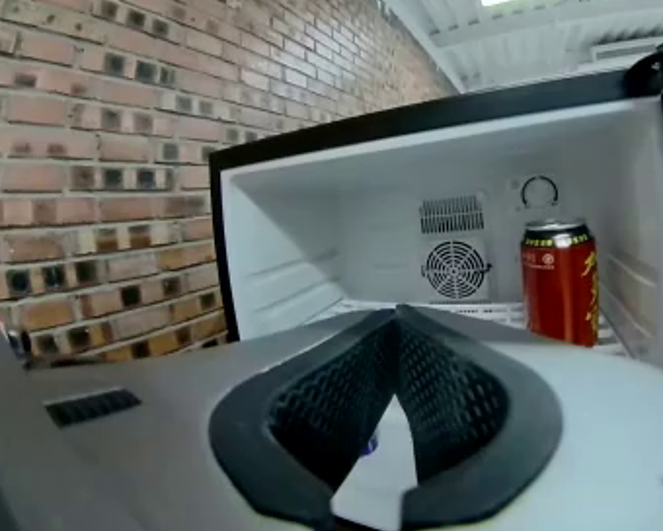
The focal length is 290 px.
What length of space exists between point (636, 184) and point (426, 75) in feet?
7.779

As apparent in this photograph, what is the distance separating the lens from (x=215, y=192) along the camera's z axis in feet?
1.021

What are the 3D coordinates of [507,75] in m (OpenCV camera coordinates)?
(2.157, -2.285, 2.673)

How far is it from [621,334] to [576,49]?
3.930m

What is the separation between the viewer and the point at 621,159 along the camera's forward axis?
5.53 inches

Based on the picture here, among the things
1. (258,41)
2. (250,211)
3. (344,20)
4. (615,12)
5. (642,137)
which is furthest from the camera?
(615,12)

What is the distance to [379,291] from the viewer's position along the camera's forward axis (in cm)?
46.1

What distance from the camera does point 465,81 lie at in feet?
9.776

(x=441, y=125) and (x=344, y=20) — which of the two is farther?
(x=344, y=20)

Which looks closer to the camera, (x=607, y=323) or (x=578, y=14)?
(x=607, y=323)

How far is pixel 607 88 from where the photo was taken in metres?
0.102

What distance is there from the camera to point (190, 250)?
2.347 ft

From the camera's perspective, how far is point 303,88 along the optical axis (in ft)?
3.059

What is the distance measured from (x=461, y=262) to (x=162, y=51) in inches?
30.62

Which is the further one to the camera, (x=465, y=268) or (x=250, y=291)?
(x=465, y=268)

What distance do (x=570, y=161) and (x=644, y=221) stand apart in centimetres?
18.0

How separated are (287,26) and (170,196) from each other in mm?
700

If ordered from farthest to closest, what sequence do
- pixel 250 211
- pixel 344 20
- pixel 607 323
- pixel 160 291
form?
pixel 344 20 → pixel 160 291 → pixel 250 211 → pixel 607 323

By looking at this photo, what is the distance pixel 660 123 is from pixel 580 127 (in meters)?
0.056

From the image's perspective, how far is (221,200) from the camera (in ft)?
1.009

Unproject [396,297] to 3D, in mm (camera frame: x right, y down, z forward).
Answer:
(95, 50, 446)

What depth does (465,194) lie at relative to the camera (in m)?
0.352

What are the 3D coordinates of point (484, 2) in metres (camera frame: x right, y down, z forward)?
(0.943, -1.672, 1.220)
